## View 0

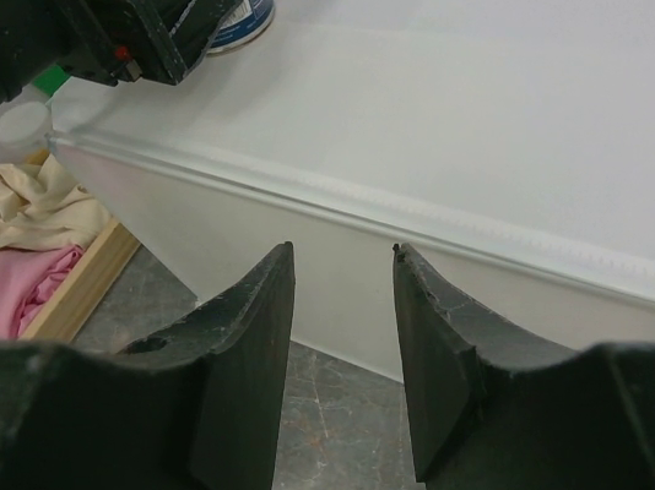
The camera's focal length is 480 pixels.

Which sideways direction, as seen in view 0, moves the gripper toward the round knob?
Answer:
Left
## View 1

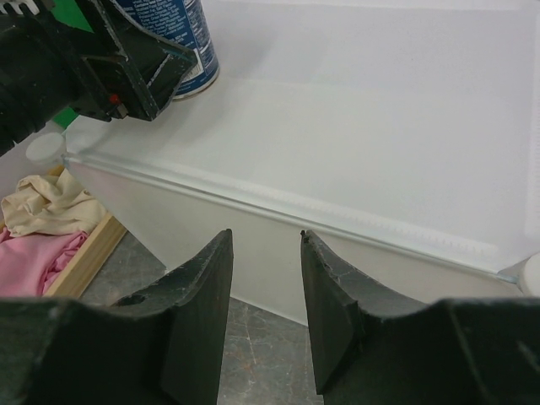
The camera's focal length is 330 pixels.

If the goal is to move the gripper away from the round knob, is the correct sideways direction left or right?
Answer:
Right
